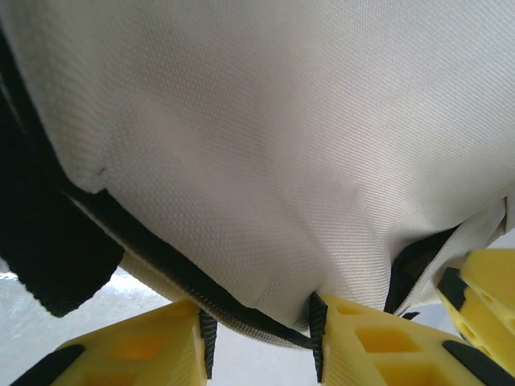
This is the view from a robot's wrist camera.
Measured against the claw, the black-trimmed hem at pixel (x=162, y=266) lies left.
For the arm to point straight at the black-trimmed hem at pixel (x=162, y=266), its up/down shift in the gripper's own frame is 3.0 centimeters up.
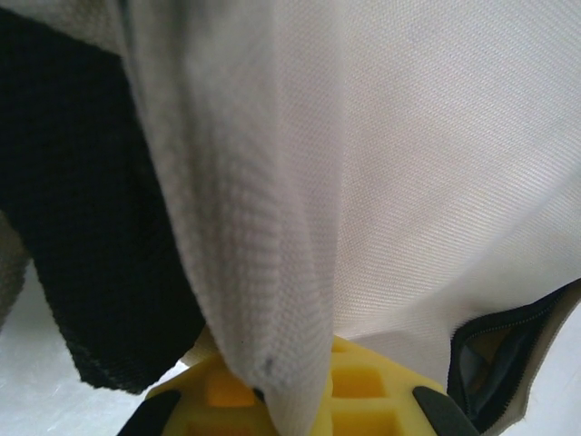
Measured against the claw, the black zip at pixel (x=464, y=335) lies right.
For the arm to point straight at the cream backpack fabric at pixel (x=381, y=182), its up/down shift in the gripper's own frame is 3.6 centimeters up.
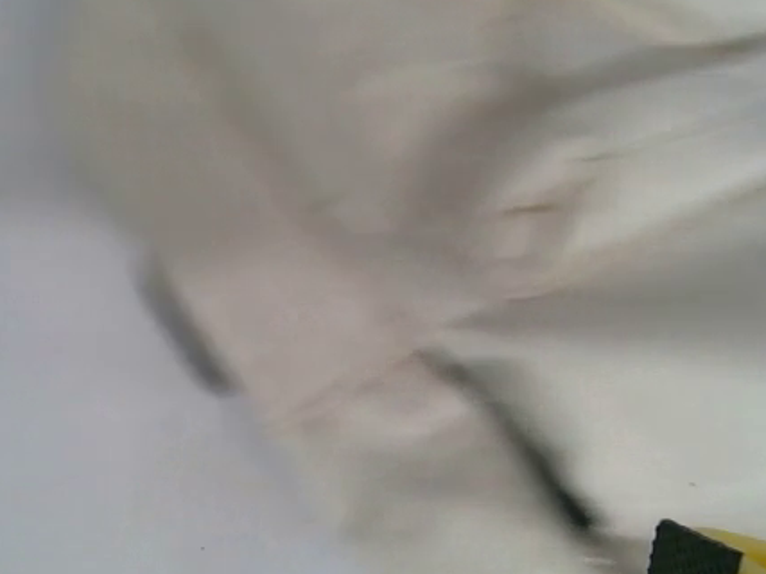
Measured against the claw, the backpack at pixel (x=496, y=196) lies right.
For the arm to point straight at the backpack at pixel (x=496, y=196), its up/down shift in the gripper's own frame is 0.1 centimeters up.
